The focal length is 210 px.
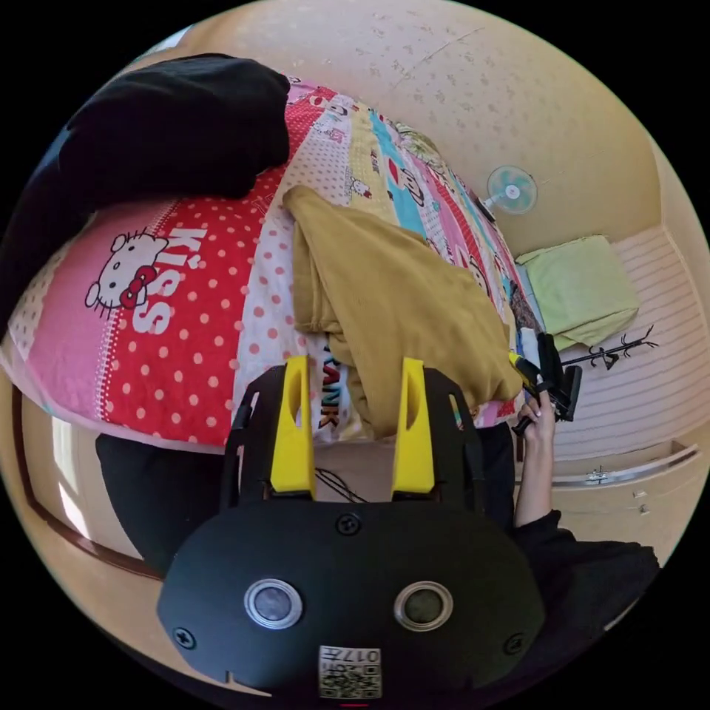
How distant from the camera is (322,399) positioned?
0.691 ft

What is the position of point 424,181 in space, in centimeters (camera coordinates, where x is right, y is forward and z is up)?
(27.4, 63.8, 73.7)

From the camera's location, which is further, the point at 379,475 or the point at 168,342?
the point at 379,475

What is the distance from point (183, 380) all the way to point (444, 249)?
0.643 m

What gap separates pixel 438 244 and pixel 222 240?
0.534 meters

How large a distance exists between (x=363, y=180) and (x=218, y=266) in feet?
1.335

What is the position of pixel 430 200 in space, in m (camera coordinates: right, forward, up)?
(0.262, 0.592, 0.582)

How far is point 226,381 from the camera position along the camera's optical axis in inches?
6.29

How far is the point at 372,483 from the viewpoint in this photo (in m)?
0.999

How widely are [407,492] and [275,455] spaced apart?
0.048 meters

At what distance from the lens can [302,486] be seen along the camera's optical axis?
2.42 inches

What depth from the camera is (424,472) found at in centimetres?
6.6

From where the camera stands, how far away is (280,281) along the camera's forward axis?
19.7cm

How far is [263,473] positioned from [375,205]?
1.551ft

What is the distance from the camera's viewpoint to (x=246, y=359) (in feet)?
0.558

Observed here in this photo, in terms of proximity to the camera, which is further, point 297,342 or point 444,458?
point 297,342

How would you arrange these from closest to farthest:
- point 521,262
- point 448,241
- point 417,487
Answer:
point 417,487
point 448,241
point 521,262

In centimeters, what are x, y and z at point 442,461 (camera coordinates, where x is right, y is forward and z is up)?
(3.2, 6.9, -3.6)

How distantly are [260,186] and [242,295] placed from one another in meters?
0.195

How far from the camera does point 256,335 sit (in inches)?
6.93

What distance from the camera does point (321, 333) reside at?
0.704 feet

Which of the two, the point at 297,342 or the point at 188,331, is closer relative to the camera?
the point at 188,331

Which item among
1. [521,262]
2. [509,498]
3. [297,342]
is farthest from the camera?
[521,262]
